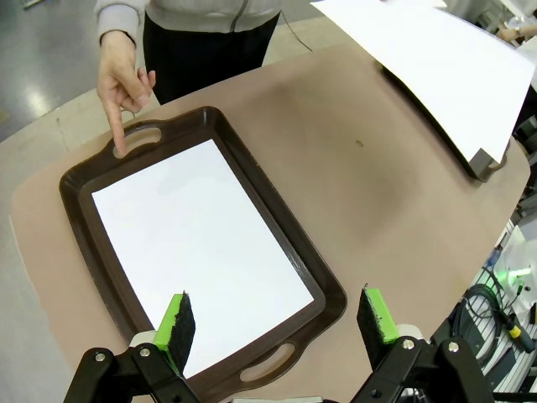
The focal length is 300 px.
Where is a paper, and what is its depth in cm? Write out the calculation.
Pixel: (185, 227)
Edges: (135, 291), (258, 213)
Apparent size = sqrt((258 - 135)**2 + (291 - 213)**2) = 146 px
Physical size ~ 21.1 cm
Depth = focal length * physical size / apparent size = 300 * 21.1 / 146 = 43.4 cm
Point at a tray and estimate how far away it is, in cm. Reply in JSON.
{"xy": [187, 130], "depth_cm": 47.7}
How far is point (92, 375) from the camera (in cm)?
7.4
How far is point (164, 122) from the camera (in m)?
0.454
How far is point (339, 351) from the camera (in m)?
0.405
